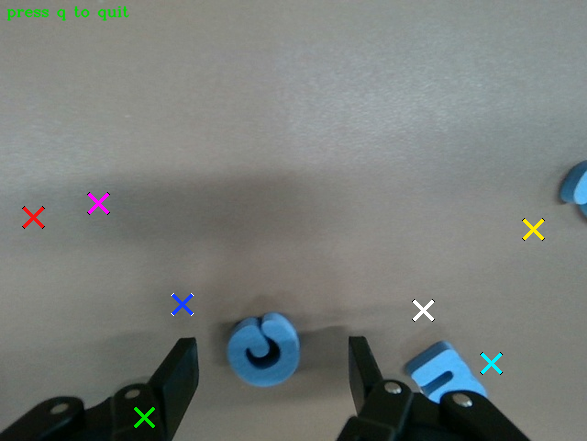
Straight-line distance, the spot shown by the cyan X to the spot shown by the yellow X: seven centimetres.
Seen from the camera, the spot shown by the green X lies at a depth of ten centimetres.
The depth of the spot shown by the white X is sixteen centimetres.
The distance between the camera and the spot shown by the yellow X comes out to sixteen centimetres.
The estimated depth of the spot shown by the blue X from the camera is sixteen centimetres.
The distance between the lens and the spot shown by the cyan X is seventeen centimetres.
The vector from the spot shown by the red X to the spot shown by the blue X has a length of eight centimetres.
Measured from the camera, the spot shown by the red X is fifteen centimetres away.
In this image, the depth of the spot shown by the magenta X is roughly fifteen centimetres.
